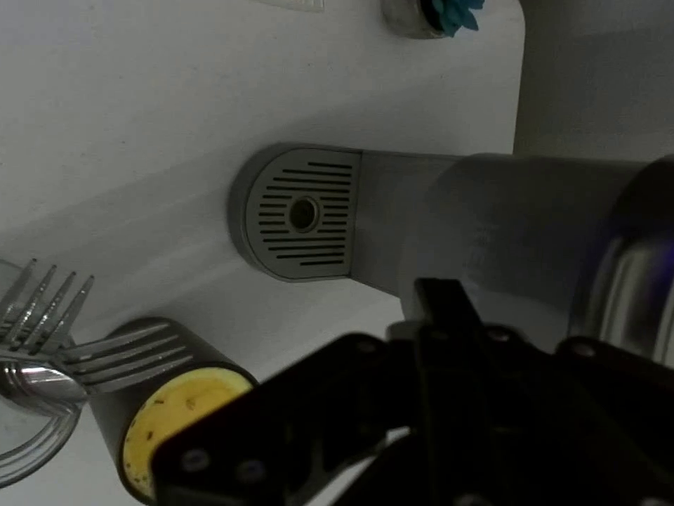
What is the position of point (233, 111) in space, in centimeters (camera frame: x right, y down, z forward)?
(-7.6, -10.5, 38.4)

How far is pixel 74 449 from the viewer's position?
1.204 ft

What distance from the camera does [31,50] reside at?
0.307 meters

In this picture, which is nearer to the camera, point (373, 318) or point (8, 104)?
point (8, 104)

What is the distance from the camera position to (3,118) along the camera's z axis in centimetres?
30.6

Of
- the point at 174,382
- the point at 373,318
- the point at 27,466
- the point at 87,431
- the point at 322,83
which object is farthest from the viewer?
the point at 373,318

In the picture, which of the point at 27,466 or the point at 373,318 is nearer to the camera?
the point at 27,466

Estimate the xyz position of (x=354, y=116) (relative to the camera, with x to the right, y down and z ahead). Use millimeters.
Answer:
(15, -118, 446)

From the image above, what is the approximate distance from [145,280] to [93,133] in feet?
0.341

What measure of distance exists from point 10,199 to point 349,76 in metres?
0.266

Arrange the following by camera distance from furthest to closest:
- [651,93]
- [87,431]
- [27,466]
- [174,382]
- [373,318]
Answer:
[651,93], [373,318], [87,431], [174,382], [27,466]

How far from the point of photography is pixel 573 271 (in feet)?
0.632

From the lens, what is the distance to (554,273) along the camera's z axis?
0.199 m

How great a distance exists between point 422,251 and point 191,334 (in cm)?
19.4

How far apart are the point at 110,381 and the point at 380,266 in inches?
9.46

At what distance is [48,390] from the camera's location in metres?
0.223

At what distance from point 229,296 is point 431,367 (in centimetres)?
32.3

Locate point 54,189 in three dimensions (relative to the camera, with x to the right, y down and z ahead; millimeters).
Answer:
(-176, -40, 327)

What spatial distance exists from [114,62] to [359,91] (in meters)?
0.196

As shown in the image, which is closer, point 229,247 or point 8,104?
point 8,104

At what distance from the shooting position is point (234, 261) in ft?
1.336

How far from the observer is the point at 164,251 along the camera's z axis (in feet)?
1.229

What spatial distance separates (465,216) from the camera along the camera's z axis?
248mm
